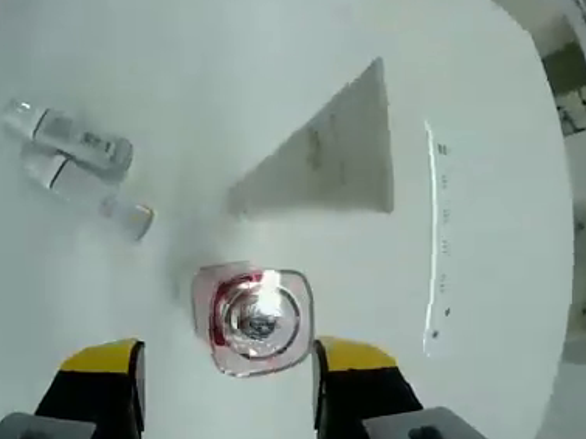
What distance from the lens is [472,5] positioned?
51.0 cm

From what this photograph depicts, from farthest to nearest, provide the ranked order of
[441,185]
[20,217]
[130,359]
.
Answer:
[441,185], [20,217], [130,359]

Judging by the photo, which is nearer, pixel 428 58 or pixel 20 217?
pixel 20 217

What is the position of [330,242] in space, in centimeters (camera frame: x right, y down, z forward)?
(3.6, 2.2, 30.5)

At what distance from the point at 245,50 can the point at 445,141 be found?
0.892ft

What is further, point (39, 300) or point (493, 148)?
point (493, 148)

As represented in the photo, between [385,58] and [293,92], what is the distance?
0.151 meters

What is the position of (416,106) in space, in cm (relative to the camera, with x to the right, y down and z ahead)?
(15.9, -13.5, 37.3)

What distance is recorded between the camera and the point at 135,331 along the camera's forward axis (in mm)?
232

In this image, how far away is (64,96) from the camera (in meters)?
0.220

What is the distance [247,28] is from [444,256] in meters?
0.337

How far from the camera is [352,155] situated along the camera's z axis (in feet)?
0.413

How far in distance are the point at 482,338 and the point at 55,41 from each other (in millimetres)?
635

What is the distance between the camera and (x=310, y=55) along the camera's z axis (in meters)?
0.320

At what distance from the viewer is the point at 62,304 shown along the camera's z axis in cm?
20.9

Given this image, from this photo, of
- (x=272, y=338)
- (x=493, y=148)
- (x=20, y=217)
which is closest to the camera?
(x=272, y=338)

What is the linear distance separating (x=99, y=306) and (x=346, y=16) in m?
0.415

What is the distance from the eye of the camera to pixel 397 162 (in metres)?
0.348

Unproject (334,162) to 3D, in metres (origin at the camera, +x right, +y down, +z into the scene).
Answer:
(0.018, -0.024, 0.136)

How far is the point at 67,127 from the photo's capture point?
0.198m

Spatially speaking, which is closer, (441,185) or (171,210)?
(171,210)

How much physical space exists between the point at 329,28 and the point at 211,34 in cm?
14.3

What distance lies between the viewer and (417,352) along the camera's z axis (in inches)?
13.46
